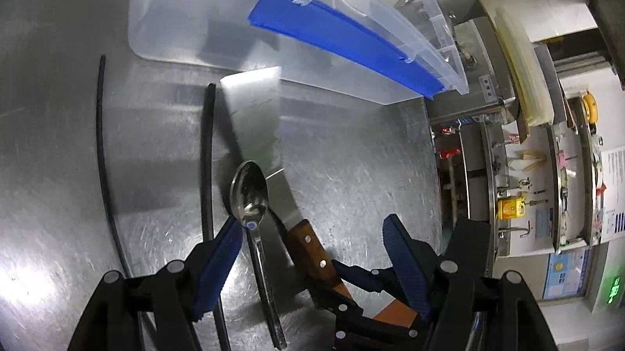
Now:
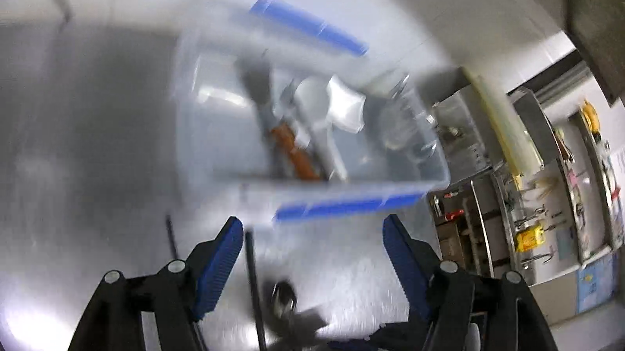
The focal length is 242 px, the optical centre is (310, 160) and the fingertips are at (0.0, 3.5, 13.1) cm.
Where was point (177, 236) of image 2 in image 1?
[109, 95]
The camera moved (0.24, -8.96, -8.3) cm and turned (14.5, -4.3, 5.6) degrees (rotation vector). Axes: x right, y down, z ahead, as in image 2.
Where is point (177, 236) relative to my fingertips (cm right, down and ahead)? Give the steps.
Match in image 1: (109, 95)
Lens distortion: too large to triangulate
Depth by eye ≈ 22.7 cm
Right of the camera ≈ -14.7 cm
Down from the camera ≈ 8.3 cm
From the fingertips = (right, down, depth) − fingertips = (-14.7, 8.3, 22.7) − (0.0, 3.5, 13.1) = (-14.7, 4.8, 9.6) cm
Between the fingers? no
